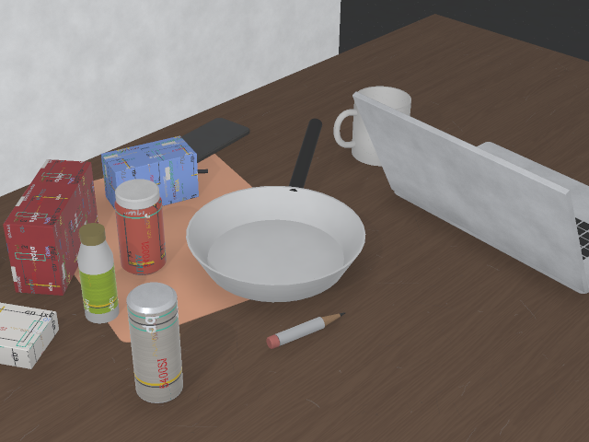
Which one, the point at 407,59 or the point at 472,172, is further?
the point at 407,59

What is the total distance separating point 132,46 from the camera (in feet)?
6.058

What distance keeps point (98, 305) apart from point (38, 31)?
2.408 ft

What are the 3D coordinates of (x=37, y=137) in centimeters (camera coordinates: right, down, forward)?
(-48.8, -15.8, 176.2)

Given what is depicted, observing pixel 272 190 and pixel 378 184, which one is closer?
pixel 272 190

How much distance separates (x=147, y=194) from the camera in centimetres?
117.8

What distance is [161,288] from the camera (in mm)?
990

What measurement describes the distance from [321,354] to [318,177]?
0.419 m

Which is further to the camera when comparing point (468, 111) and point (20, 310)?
point (468, 111)

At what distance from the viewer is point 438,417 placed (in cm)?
102.1

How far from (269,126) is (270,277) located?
44.6cm

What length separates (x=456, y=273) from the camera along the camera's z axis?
1247mm

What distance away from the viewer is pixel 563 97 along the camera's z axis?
67.70 inches

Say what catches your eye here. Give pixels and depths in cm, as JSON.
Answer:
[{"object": "box", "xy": [154, 166], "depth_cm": 133.7}, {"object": "marker", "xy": [300, 331], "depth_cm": 112.3}]

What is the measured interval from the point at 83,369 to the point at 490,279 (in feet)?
1.771

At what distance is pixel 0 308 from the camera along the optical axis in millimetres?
1124

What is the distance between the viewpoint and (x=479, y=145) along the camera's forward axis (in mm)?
1529

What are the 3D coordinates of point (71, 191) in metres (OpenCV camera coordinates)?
(-0.290, -0.039, 1.208)
